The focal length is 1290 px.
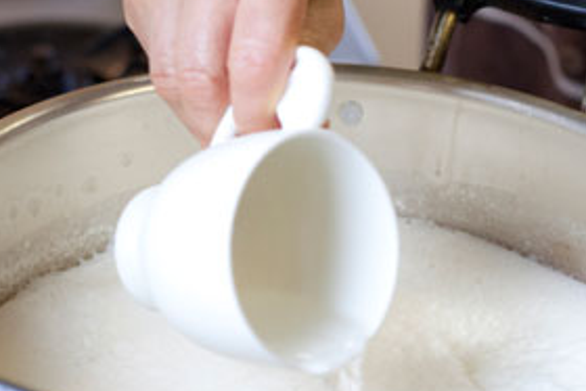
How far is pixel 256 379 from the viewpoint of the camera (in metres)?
0.62

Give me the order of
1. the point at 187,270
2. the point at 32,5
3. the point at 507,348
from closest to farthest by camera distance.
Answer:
the point at 187,270
the point at 507,348
the point at 32,5

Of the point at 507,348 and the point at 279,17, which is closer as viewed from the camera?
the point at 279,17

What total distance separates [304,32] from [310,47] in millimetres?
18

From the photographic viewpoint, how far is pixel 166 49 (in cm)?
60

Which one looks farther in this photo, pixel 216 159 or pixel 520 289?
pixel 520 289

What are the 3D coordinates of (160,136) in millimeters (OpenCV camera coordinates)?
(-73, -32, 717)

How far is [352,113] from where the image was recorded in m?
0.72

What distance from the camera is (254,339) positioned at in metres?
0.54

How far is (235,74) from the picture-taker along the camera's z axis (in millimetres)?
560

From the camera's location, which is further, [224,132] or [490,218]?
[490,218]

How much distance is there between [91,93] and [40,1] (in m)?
0.72

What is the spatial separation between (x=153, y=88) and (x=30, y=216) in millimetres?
100

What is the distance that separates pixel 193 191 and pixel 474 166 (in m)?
0.23

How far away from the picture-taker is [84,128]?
2.25ft

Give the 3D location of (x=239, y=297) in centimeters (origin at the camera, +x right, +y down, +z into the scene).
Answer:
(-2, 4, 56)

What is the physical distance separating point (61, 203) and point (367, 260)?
0.64 feet

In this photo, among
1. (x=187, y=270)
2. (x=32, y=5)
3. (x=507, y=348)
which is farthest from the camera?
(x=32, y=5)

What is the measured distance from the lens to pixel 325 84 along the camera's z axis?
21.6 inches

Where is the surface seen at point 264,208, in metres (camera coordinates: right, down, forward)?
(-0.01, 0.01, 0.61)

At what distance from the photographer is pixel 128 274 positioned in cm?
57

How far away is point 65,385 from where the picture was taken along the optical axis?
62 centimetres

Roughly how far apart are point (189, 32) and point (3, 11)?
81 cm
